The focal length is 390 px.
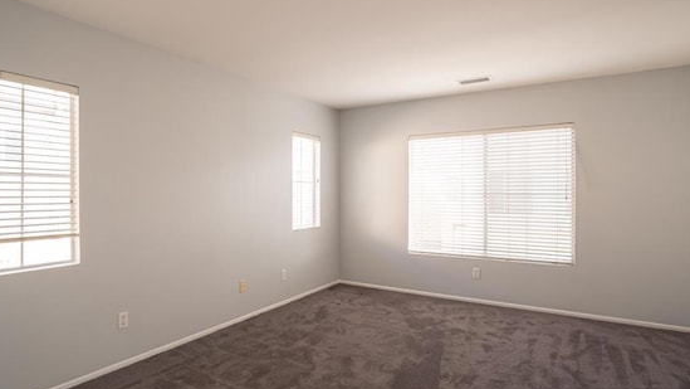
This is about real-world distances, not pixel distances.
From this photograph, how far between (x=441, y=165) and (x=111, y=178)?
3.78m

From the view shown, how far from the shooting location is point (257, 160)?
435 centimetres

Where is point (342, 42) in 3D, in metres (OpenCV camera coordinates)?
(-0.02, -1.23, 3.17)

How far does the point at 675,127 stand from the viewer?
3938mm

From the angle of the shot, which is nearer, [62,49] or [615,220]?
[62,49]

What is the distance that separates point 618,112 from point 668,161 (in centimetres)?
65

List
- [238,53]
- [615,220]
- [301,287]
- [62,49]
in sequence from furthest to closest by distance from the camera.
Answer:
[301,287] → [615,220] → [238,53] → [62,49]

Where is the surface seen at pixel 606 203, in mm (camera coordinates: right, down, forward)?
(2735, 94, 4205)

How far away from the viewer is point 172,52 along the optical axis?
3335 mm

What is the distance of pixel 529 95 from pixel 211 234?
3806mm

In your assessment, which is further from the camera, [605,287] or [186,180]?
[605,287]

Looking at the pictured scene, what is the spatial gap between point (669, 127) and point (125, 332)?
17.3ft

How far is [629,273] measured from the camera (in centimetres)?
412

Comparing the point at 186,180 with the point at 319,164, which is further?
the point at 319,164

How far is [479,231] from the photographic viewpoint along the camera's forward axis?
4903 mm

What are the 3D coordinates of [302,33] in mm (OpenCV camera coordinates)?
(-331, -1231, 2990)

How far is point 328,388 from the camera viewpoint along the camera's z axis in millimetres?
2701

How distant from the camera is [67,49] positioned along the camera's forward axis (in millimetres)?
2646

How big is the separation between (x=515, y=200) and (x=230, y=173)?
328 centimetres

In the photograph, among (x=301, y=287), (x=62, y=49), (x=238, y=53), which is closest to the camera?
(x=62, y=49)

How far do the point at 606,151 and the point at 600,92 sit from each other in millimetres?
625

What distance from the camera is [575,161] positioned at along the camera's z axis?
4.34 m

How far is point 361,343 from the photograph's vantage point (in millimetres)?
3526
